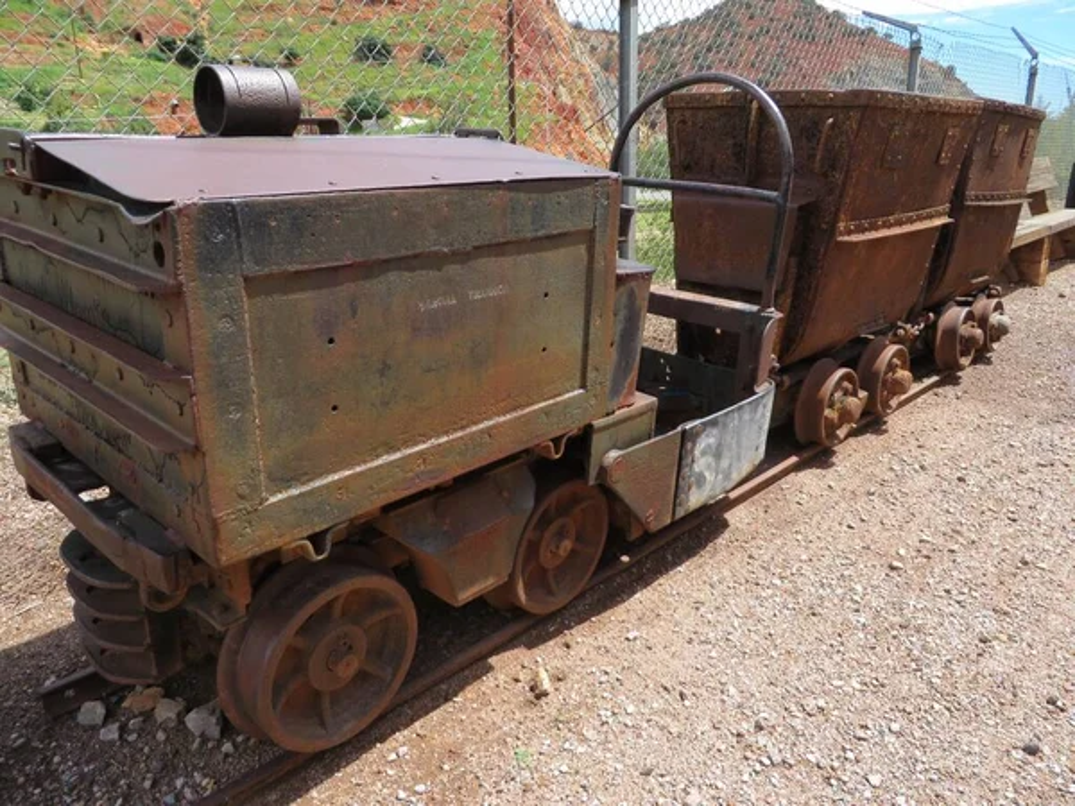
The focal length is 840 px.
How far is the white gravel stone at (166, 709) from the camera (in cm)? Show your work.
Endpoints: (153, 711), (184, 711)
True span ≈ 11.0 cm
Span in the image = 184 − 153 = 31 px
Depth = focal length × true span / span in the image = 840 × 11.0 / 31 = 298.1 cm
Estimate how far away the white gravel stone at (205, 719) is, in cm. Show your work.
Endpoints: (184, 719), (222, 719)
True span ≈ 13.2 cm
Span in the image = 222 − 184 = 38 px
Depth = focal length × true span / span in the image = 840 × 13.2 / 38 = 291.8 cm
